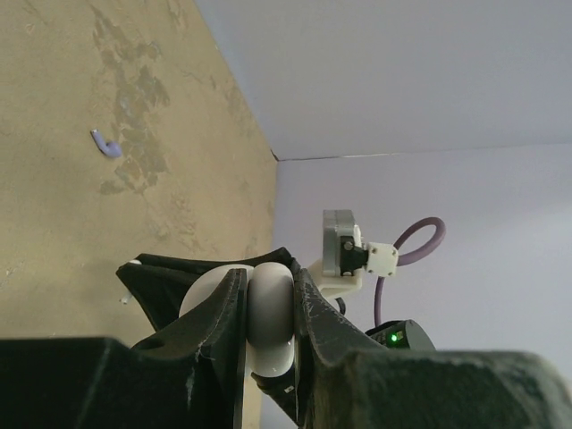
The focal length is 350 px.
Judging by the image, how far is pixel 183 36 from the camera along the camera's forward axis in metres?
0.474

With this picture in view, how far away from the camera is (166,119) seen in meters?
0.428

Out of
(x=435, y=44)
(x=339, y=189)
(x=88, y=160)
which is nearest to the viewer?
(x=88, y=160)

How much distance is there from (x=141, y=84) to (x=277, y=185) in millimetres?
608

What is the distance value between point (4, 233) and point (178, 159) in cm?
24.1

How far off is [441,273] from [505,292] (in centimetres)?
14.0

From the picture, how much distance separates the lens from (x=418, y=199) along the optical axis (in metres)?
0.881

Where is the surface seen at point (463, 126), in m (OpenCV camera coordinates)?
(0.408, -0.215, 0.814)

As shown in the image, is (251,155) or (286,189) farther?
(286,189)

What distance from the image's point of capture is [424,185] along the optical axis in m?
0.890

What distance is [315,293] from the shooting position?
108 millimetres

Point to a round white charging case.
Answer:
[267,326]

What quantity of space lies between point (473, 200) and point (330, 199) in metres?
0.353

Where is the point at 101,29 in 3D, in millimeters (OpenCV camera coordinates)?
(-177, -177, 322)

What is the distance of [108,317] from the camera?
1.054 feet

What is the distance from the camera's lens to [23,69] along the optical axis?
247 millimetres

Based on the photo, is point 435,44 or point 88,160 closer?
point 88,160

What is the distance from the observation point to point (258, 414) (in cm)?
9.2
